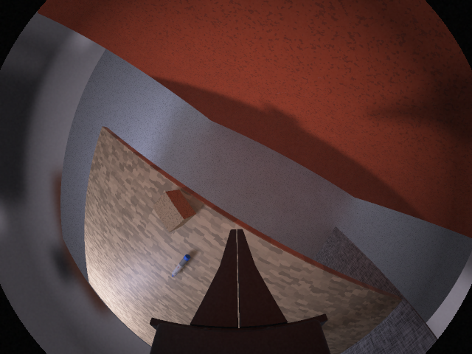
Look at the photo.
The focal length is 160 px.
Question: Compute the distance along the gripper's forward axis from the finger tips to the box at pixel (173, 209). Use a full sentence.
Answer: The approach depth from the fingertips to the box is about 145 mm.

Question: Camera frame question: should the TCP go up or down to point at the marker? Use a full sentence.
Answer: From the wrist cam's viewpoint, getting the tool on the marker means going down.

Question: Going by the picture from the wrist, should the gripper shift up or shift down to point at the spot at pixel (278, 76)? Use a full sentence.
Answer: In the wrist camera image, pointing straight at the spot at pixel (278, 76) requires the gripper to move up.

Question: Would the spot at pixel (278, 76) remain out ahead of the end effector after it moves 200 mm forward? True or false?
Answer: false

Question: Which is nearer to the fingertips of the gripper, the spot at pixel (329, 147) or the spot at pixel (331, 93)? Use a full sentence.
Answer: Of the spot at pixel (329, 147) and the spot at pixel (331, 93), the fingers are closer to the spot at pixel (331, 93).

Question: Could you tell me how far to the left or right the box is from the fingers? Use a full sentence.
Answer: Lining my fingers up with the box takes a sideways move of 137 mm to the left.

